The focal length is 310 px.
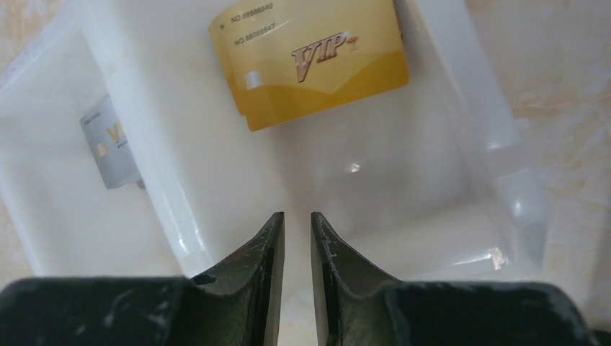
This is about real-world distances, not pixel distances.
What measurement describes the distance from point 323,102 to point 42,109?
0.613 ft

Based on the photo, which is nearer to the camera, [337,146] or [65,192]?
[337,146]

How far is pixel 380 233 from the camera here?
178 mm

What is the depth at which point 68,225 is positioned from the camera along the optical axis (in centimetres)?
22.0

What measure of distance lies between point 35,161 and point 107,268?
0.095m

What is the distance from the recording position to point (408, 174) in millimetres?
168

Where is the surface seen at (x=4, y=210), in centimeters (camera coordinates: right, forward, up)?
(-31.9, 32.7, -3.7)

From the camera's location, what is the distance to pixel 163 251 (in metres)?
0.248

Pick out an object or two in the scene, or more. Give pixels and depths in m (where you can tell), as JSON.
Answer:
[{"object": "grey card", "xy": [112, 144], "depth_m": 0.213}, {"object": "white tray", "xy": [151, 166]}, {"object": "gold VIP card", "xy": [310, 60], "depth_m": 0.151}]

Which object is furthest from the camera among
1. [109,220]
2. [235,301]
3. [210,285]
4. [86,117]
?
[109,220]

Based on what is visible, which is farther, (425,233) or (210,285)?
(425,233)

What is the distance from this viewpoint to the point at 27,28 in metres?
0.265

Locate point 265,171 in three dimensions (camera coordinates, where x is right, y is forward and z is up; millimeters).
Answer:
(-24, 188, 2)

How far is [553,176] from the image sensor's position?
0.144 m

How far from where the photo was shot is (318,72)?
0.151m

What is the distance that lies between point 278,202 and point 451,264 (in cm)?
10.2

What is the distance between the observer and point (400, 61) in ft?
0.469

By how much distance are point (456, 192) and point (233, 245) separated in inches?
4.60
